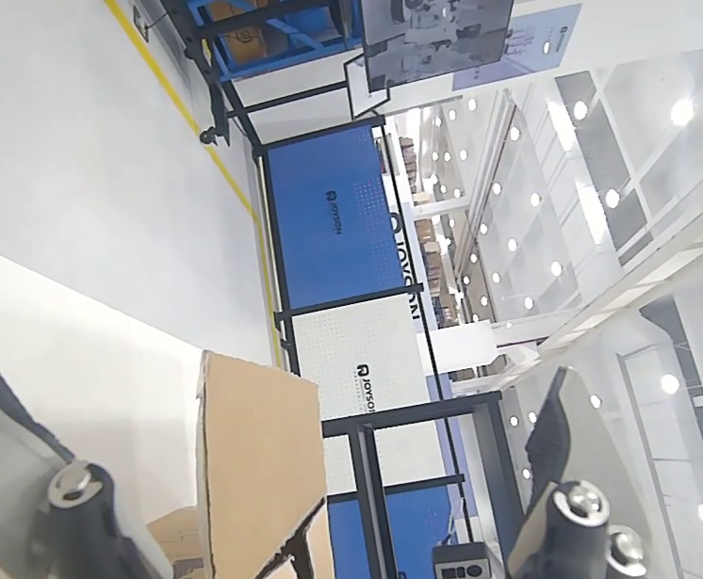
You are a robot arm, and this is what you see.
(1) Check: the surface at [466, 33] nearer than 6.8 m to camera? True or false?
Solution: true
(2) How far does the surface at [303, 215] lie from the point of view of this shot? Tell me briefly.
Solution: Measured from the camera, the surface at [303, 215] is 3.87 m away.
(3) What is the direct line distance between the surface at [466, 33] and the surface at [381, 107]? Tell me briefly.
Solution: The straight-line distance between the surface at [466, 33] and the surface at [381, 107] is 0.99 m.
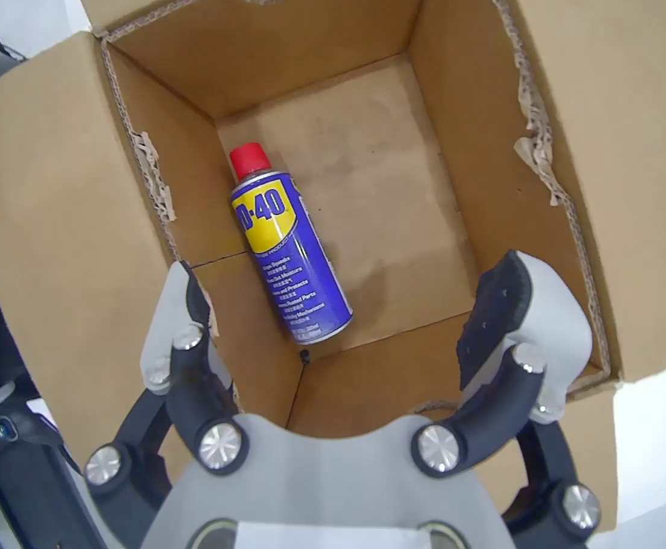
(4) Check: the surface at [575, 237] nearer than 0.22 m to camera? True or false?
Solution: true
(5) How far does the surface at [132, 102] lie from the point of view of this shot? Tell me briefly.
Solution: Measured from the camera, the surface at [132, 102] is 0.17 m away.
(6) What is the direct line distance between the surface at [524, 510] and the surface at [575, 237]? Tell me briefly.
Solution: The straight-line distance between the surface at [524, 510] and the surface at [575, 237] is 0.15 m.
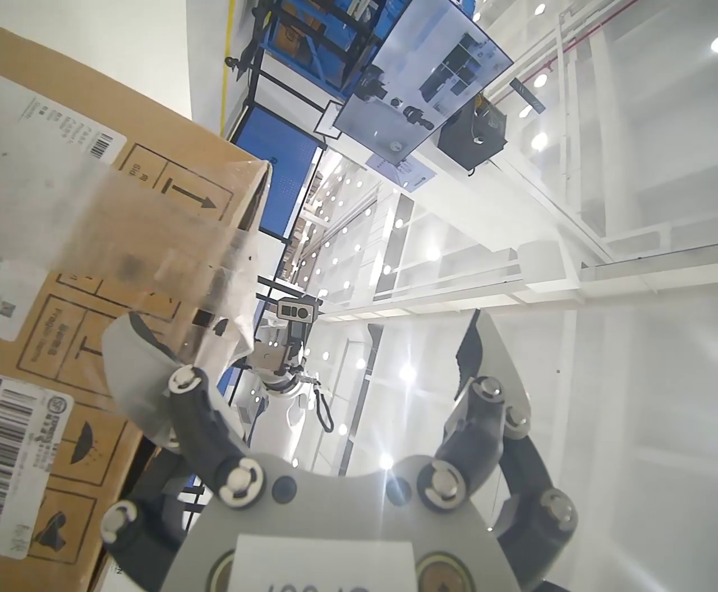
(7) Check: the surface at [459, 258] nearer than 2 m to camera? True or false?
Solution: false
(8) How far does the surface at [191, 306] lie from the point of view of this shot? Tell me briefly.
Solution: Measured from the camera, the surface at [191, 306] is 0.12 m away.
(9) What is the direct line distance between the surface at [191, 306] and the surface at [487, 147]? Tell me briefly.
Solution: The straight-line distance between the surface at [191, 306] and the surface at [487, 147] is 4.13 m.
